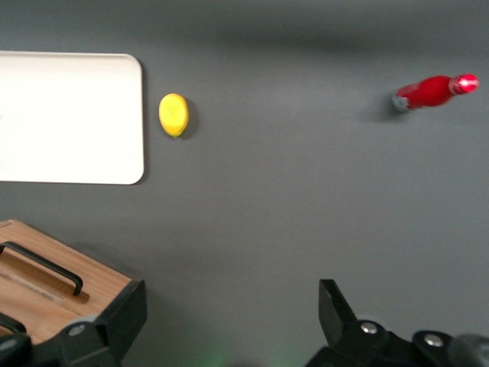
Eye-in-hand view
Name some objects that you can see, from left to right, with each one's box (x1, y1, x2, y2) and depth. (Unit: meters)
white tray: [0, 51, 144, 184], 0.626 m
yellow lemon: [159, 93, 189, 138], 0.584 m
red bottle: [392, 74, 479, 112], 0.482 m

